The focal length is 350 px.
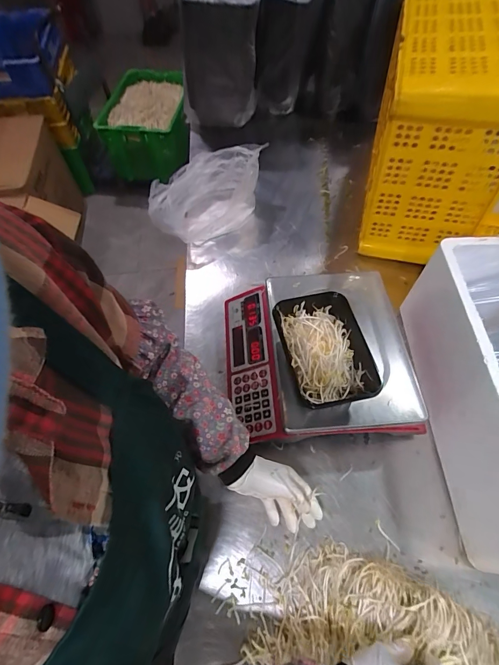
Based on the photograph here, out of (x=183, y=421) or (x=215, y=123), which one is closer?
(x=183, y=421)

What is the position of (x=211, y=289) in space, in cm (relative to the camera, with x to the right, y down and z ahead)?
(-8.9, -9.9, 82.3)

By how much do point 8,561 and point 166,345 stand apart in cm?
26.8

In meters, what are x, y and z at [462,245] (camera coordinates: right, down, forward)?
(0.358, -0.146, 0.596)

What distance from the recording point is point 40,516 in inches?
9.48

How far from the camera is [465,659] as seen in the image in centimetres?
42.2

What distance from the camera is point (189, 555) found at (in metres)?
0.44

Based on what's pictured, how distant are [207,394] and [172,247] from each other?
1.48 m

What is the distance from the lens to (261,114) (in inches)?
42.94

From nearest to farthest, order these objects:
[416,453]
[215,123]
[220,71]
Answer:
[416,453] → [220,71] → [215,123]

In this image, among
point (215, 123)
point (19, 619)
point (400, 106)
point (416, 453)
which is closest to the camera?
point (19, 619)

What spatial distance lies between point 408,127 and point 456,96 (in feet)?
0.24

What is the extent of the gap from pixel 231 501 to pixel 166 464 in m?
0.28

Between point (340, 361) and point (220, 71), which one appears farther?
point (220, 71)

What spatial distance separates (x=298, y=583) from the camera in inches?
20.07

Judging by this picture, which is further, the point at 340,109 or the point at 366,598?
the point at 340,109

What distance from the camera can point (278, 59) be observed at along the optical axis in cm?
101.8

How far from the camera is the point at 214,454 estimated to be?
0.47 metres

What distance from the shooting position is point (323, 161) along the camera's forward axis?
1.02m

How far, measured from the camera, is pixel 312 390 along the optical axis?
517 mm

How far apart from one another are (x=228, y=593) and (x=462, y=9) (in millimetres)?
1106

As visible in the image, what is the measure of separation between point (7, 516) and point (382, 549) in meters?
0.52

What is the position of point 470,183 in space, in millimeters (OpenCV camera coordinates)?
(404, -271, 647)
